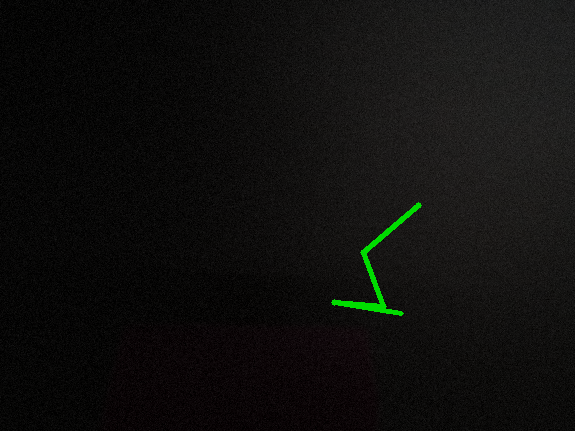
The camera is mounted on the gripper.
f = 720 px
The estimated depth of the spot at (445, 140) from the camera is 19.0 centimeters.
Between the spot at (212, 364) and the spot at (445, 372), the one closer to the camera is the spot at (212, 364).
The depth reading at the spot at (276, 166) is 19.4 centimeters.
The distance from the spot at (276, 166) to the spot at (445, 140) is 4.5 centimeters.
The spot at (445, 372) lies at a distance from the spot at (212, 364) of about 10.0 centimeters.
